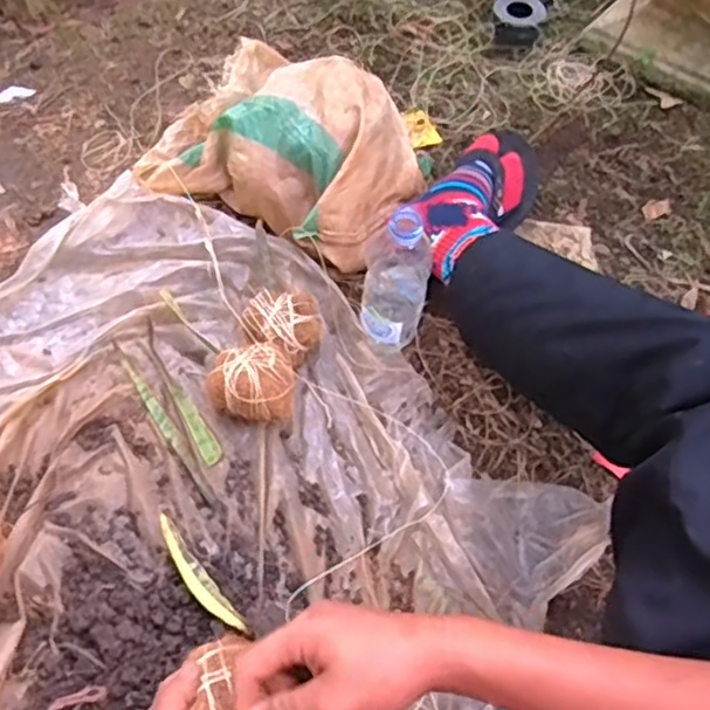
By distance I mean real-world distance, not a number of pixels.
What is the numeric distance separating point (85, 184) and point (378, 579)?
2.189ft

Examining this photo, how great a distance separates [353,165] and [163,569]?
491 millimetres

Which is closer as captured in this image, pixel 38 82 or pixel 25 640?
pixel 25 640

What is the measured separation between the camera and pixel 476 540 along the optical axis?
0.74m

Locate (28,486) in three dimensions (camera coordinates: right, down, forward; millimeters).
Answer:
(-337, 135, 763)

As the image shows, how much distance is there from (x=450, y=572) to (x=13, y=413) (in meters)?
0.50

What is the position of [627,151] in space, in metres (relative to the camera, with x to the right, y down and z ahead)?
(0.409, -0.305, 1.079)

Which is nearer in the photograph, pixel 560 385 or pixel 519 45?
pixel 560 385

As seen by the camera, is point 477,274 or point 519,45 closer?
point 477,274

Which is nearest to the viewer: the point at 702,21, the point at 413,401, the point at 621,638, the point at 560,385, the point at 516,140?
the point at 621,638

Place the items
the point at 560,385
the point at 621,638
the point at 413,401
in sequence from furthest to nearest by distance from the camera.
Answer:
the point at 413,401 → the point at 560,385 → the point at 621,638

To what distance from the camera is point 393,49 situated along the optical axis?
119.7 cm

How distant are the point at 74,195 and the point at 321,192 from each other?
0.36m

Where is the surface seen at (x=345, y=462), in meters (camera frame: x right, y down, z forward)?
(-0.010, 0.116, 0.795)

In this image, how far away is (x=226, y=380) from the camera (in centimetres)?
78.1

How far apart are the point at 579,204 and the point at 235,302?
1.628 ft

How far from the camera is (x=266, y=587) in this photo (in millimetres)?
728

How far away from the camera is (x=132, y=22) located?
1224 mm

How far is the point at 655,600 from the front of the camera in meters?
0.50

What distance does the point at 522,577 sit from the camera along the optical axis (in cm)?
73.4

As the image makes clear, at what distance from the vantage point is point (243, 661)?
0.47 metres

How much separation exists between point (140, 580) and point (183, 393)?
0.681 feet

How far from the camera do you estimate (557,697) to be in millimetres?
429
